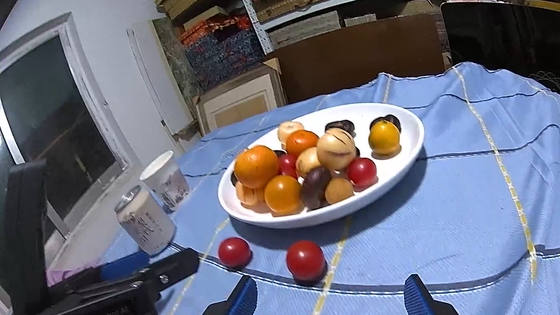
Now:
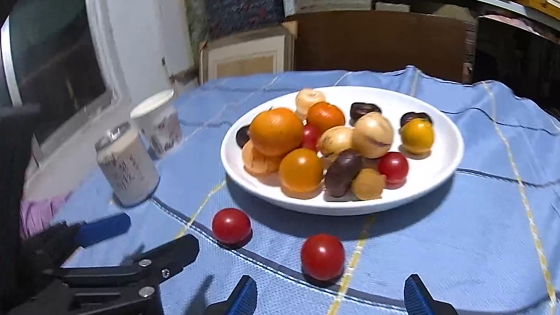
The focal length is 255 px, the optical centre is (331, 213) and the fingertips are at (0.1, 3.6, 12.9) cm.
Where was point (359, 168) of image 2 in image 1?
[327, 180]
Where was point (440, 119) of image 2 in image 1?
[405, 116]
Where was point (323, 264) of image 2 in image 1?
[305, 266]
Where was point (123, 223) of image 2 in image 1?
[142, 259]
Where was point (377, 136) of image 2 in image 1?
[337, 149]
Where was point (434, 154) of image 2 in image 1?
[403, 150]
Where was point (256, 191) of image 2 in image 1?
[249, 219]
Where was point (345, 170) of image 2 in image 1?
[314, 185]
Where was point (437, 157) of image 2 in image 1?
[404, 151]
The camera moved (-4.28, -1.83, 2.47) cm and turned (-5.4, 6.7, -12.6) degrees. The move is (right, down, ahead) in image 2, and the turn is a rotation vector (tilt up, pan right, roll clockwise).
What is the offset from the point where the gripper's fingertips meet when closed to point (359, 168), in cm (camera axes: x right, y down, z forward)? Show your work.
Match in image 1: (327, 180)
Lens distortion: small
Without the rotation = (327, 180) rotated by (5.4, -6.7, 12.6) degrees = (307, 152)
Disparity in x = 307 - 359 = -52 px
Pixels from centre = 307 - 331 = -24 px
Depth = (focal length * move right - pixels from centre * move ahead) / disparity = (255 * (-4.28) - (-24) * 2.47) / (-52) = (-1091.4 - (-59.28)) / (-52) = -1032.12 / (-52) = 19.8 cm
Right of the camera = (x - centre x) * depth / focal length = (359 - 331) * 19.8 / 255 = 2.2 cm
Down from the camera = (y - centre y) * depth / focal length = (168 - 213) * 19.8 / 255 = -3.5 cm
From the fingertips = (right, down, depth) - fingertips = (2.2, -3.5, 19.8) - (0.1, 3.6, 12.9) = (2.1, -7.1, 6.9) cm
Would the fingertips close on that exact spot? no
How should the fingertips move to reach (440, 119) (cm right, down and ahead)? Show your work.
Match in image 1: (405, 116)
Lens distortion: too large to triangulate
Estimated depth: about 26.7 cm
Right of the camera: about 12.9 cm
Down from the camera: about -11.1 cm
From the fingertips = (right, down, depth) - fingertips = (12.9, -11.1, 26.7) - (0.1, 3.6, 12.9) = (12.8, -14.7, 13.8) cm
Would the fingertips close on that exact spot? no
